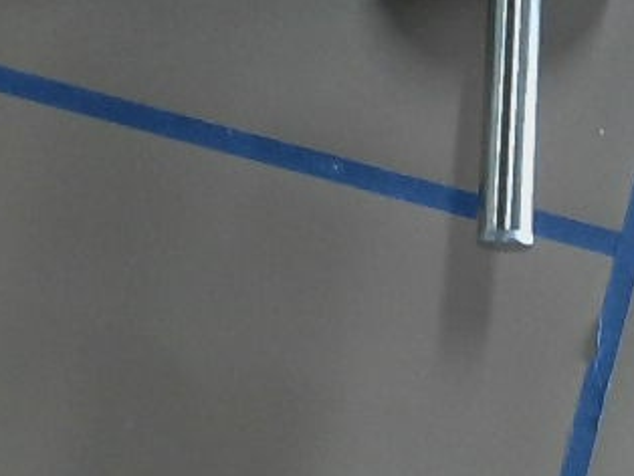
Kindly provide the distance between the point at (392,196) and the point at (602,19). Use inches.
4.3
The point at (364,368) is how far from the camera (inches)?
13.9
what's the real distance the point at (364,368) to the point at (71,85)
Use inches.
6.1
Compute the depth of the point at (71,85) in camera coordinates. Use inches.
14.5
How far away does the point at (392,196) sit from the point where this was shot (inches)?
14.1
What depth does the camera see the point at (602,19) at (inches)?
14.1
